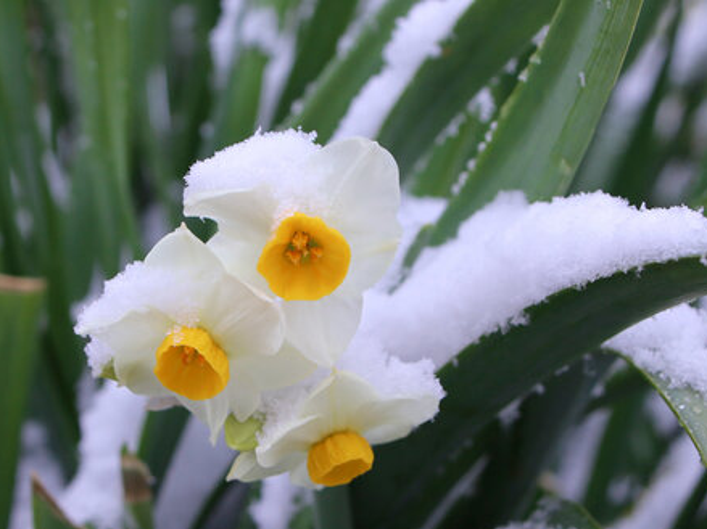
[request] Let me know the length of the white petal at (x=363, y=205).
[a] 3.8 centimetres
[b] 2.4 centimetres
[reply] [b] 2.4 centimetres
[request] Looking at the white narcissus flower at (x=303, y=227), how wide is it?
[a] 1.6 centimetres
[b] 3.5 centimetres
[c] 5.2 centimetres
[d] 2.3 centimetres
[reply] [b] 3.5 centimetres
